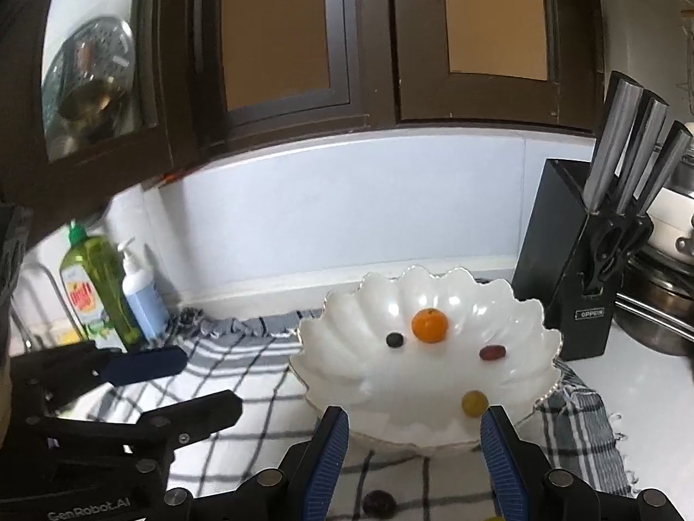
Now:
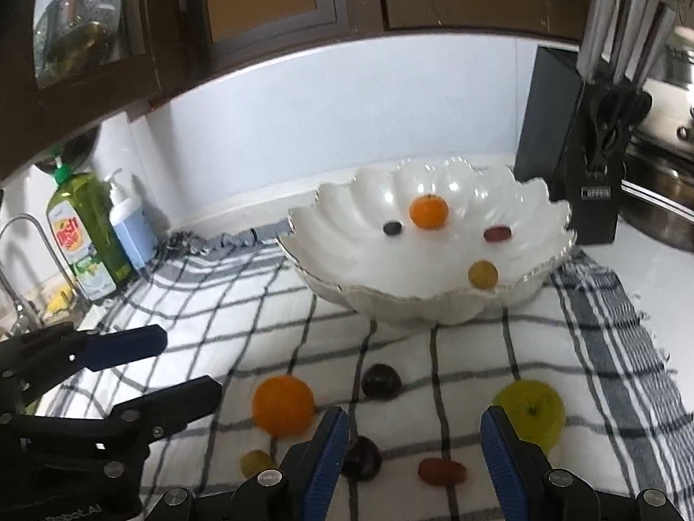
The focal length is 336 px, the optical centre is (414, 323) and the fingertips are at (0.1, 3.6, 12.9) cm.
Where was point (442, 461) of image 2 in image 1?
out of view
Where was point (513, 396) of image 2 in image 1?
out of view
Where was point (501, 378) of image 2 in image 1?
[483, 503]
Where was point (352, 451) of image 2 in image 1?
out of view
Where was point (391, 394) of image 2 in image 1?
[386, 514]
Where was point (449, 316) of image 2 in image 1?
[440, 454]
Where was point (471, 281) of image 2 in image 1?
[464, 410]
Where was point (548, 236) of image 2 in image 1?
[538, 367]
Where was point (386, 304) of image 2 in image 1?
[386, 443]
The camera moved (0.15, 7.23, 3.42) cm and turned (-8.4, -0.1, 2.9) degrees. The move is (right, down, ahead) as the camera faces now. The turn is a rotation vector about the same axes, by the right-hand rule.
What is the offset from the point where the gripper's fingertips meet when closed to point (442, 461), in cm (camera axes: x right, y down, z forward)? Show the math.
Match in image 1: out of view, so can't triangulate
Depth by eye ≈ 18.7 cm
Right of the camera ≈ 1.7 cm
Down from the camera ≈ 8.2 cm
Offset = (right, down, depth) - fingertips = (1.7, 8.2, 18.7) - (0.1, 3.6, 12.9) = (1.6, 4.6, 5.8) cm
If I closed now, would that point be between the fingertips? no
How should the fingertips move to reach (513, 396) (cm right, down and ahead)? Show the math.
Match in image 1: out of view, so can't triangulate
Depth by eye ≈ 18.4 cm
Right of the camera ≈ 5.7 cm
Down from the camera ≈ 4.2 cm
Offset = (right, down, depth) - fingertips = (5.7, 4.2, 18.4) - (0.1, 3.6, 12.9) = (5.6, 0.6, 5.5) cm
If I closed now, would that point be between the fingertips? no
